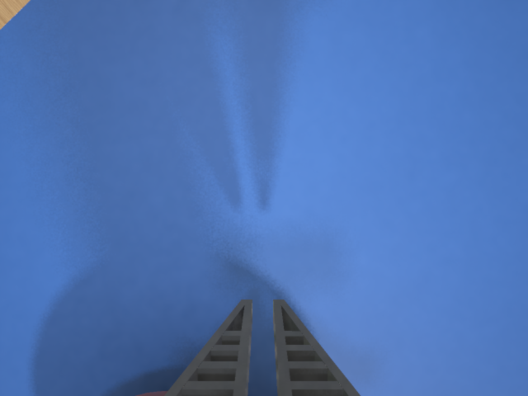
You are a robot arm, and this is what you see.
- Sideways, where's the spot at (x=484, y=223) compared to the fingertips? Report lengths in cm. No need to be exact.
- From here, 12 centimeters to the right.
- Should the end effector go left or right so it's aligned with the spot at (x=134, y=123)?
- Left, no doubt.
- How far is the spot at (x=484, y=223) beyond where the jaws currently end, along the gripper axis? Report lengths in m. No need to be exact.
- About 0.04 meters, forward only.
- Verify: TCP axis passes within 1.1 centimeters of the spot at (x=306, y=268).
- no
